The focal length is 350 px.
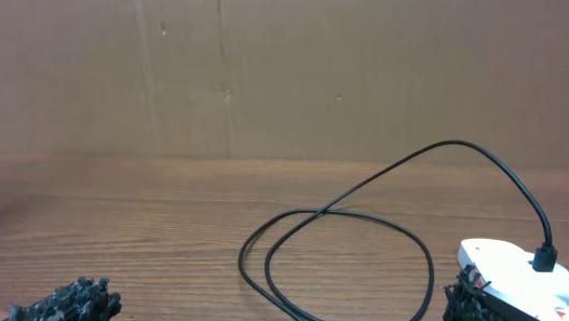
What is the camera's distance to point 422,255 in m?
0.39

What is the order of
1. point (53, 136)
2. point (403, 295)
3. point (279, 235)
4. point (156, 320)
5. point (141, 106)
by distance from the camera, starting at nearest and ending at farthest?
point (156, 320)
point (403, 295)
point (279, 235)
point (141, 106)
point (53, 136)

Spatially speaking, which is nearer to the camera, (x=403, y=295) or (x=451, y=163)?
(x=403, y=295)

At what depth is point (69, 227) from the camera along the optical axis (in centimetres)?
45.5

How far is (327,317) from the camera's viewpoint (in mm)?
315

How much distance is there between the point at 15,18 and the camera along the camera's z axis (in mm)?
607

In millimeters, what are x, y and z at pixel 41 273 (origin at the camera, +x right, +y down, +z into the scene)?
(-265, 124, 373)

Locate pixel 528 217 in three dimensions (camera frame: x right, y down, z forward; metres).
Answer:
(0.321, 0.075, 0.459)

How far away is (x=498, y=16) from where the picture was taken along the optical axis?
52.0cm

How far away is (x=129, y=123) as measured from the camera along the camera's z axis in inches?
25.81

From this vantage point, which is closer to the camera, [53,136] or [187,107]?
[187,107]

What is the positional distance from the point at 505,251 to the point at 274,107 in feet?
1.31

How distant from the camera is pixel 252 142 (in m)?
0.64

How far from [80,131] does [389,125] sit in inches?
22.79

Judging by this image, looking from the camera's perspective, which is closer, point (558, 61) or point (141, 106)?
point (558, 61)

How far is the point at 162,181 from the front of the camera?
573 mm

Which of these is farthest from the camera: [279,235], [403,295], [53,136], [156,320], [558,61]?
[53,136]

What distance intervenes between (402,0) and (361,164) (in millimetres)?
264

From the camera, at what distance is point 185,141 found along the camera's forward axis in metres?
0.66

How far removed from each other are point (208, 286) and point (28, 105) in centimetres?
57.0

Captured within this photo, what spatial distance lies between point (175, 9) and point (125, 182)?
29.3cm

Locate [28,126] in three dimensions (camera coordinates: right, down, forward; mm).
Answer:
(-507, -66, 684)

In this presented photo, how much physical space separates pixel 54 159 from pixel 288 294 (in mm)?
567
